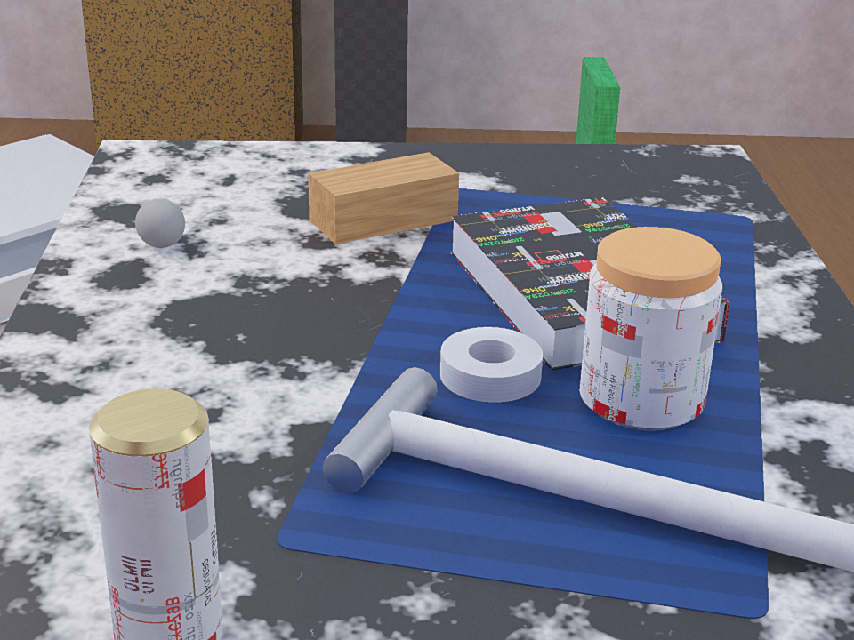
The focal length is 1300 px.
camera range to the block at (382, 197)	42.1in
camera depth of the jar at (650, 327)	31.0in
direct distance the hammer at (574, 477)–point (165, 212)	17.6in
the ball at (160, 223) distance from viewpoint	40.5in
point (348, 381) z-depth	34.4in
